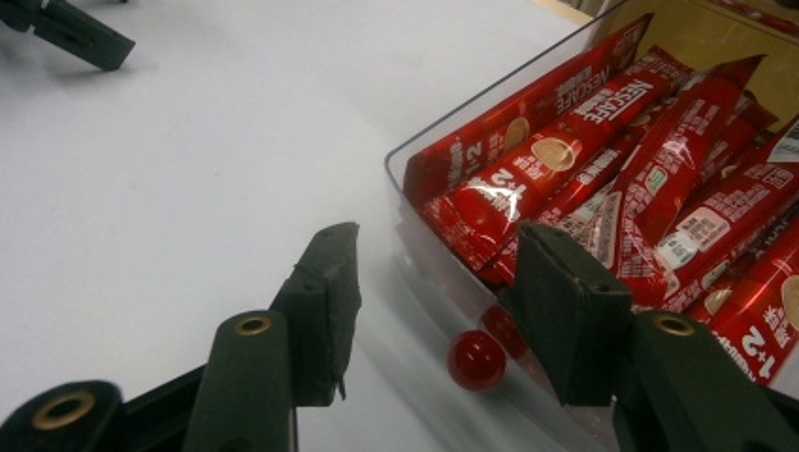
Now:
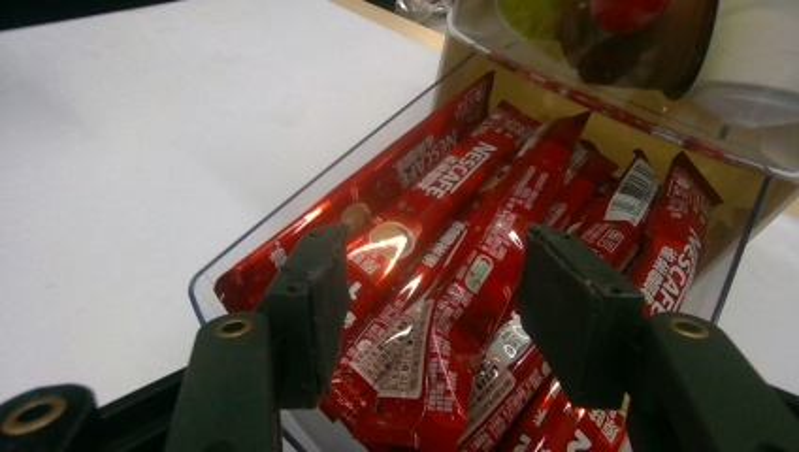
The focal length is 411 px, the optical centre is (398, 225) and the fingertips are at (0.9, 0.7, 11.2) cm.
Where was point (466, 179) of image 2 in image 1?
[623, 110]
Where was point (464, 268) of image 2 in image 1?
[643, 173]
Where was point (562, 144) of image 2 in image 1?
[732, 81]
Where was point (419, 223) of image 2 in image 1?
[579, 142]
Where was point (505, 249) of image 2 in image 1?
[677, 166]
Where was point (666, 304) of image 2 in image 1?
out of view
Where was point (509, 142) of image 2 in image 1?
[664, 82]
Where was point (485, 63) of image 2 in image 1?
[645, 3]
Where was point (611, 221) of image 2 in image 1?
[776, 162]
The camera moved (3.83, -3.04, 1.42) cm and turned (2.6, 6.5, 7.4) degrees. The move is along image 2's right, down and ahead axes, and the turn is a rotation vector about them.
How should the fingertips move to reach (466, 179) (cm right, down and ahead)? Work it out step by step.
Match in image 1: (623, 110)
Lens distortion: small
Corrected for the turn = (623, 110) rotated by (-2.6, -6.5, -7.4) degrees = (549, 112)
Shift in x = 549 − 466 = 83 px
Pixels from centre = 549 − 398 = 151 px
Depth = (focal length × move right − pixels from centre × move ahead) / shift = (411 × 3.83 − 151 × 1.42) / 83 = (1574.13 − 214.42) / 83 = 1359.71 / 83 = 16.4 cm
Right of the camera = (x − centre x) × depth / focal length = (466 − 398) × 16.4 / 411 = 2.7 cm
Down from the camera = (y − centre y) × depth / focal length = (179 − 225) × 16.4 / 411 = -1.8 cm
Offset = (right, down, depth) − fingertips = (2.7, -1.8, 16.4) − (0.9, 0.7, 11.2) = (1.8, -2.5, 5.2) cm
Between the fingers? no
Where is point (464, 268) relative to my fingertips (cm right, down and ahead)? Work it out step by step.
Match in image 1: (643, 173)
Lens distortion: small
Corrected for the turn = (643, 173) rotated by (-2.6, -6.5, -7.4) degrees = (576, 168)
Shift in x = 576 − 464 = 112 px
Pixels from centre = 576 − 398 = 178 px
Depth = (focal length × move right − pixels from centre × move ahead) / shift = (411 × 3.83 − 178 × 1.42) / 112 = (1574.13 − 252.76) / 112 = 1321.37 / 112 = 11.8 cm
Right of the camera = (x − centre x) × depth / focal length = (464 − 398) × 11.8 / 411 = 1.9 cm
Down from the camera = (y − centre y) × depth / focal length = (268 − 225) × 11.8 / 411 = 1.2 cm
Offset = (right, down, depth) − fingertips = (1.9, 1.2, 11.8) − (0.9, 0.7, 11.2) = (1.0, 0.5, 0.6) cm
Between the fingers? yes
